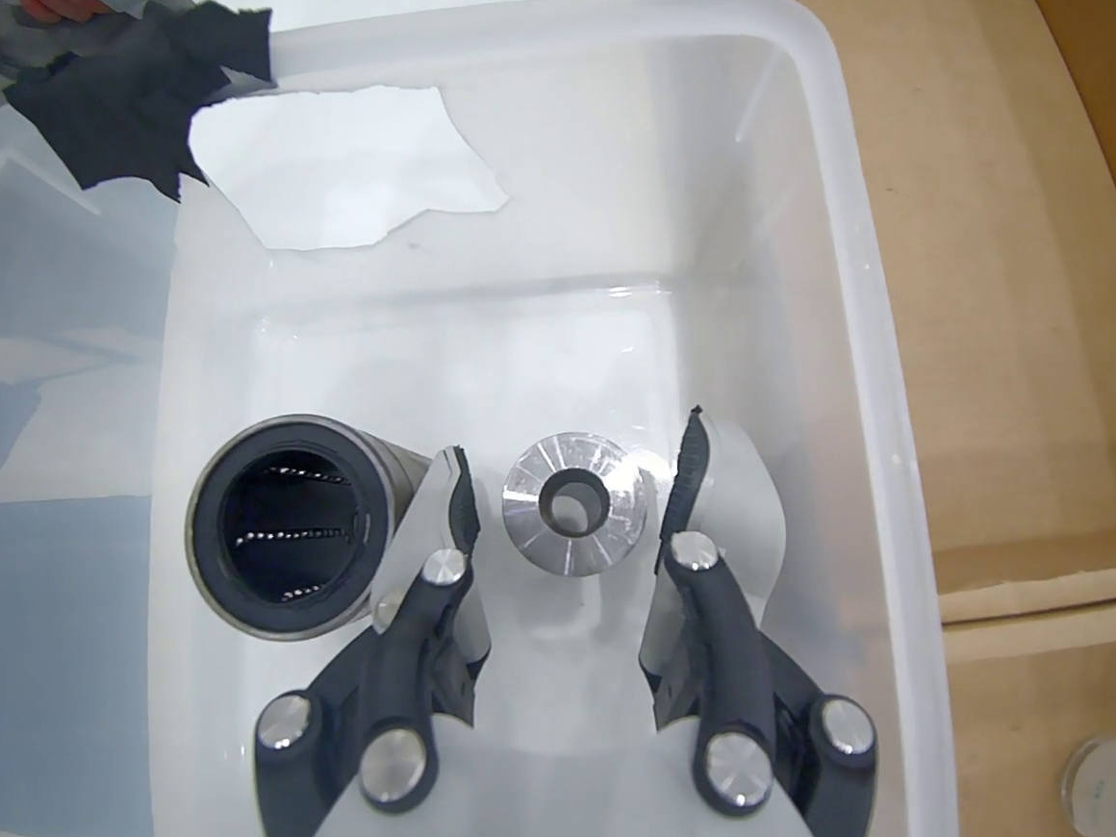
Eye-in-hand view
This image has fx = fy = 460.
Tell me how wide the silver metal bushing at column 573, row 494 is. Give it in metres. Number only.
0.035
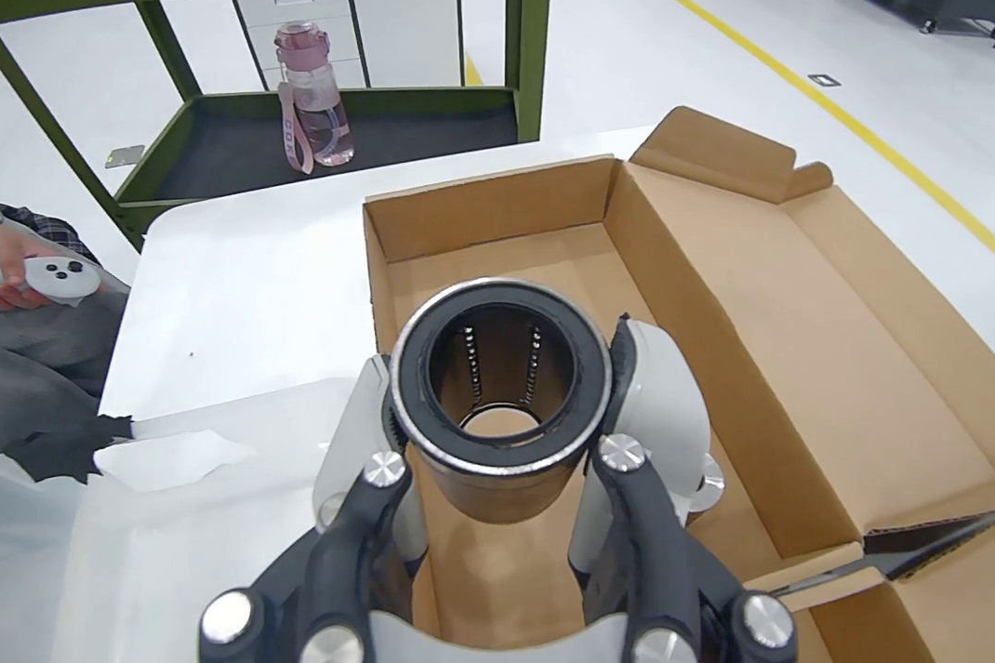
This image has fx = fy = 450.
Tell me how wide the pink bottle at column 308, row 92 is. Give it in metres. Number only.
0.090
